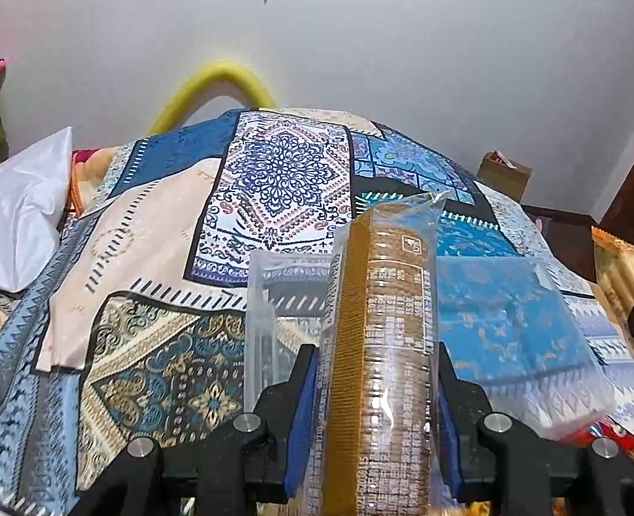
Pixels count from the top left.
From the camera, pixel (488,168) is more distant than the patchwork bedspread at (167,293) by 88.7 centimeters.
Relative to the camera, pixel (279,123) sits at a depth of 49.7 centimeters.
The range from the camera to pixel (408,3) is 100.4 centimeters.
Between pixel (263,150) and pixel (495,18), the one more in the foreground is pixel (263,150).
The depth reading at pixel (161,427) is 23.8 centimeters.
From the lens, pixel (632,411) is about 24.0 centimeters away.
